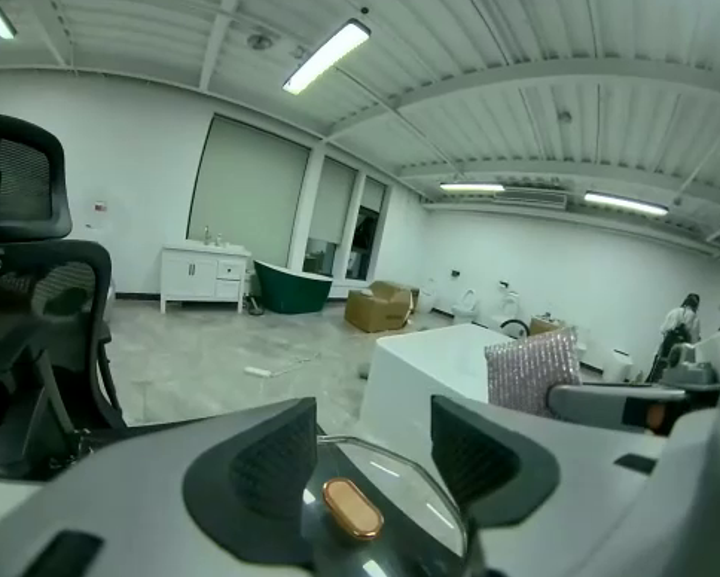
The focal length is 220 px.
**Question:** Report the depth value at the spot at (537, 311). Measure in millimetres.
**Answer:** 3455

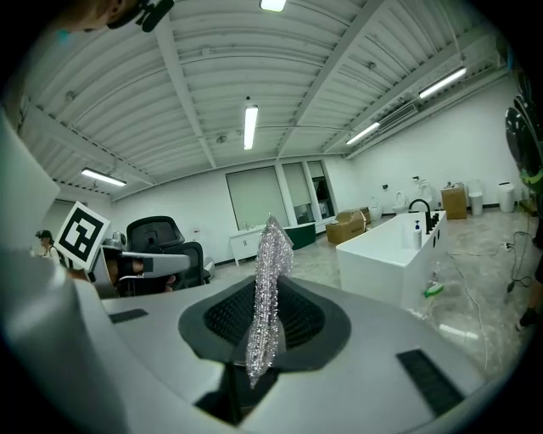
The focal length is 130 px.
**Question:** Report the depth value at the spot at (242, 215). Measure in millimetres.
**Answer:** 3671

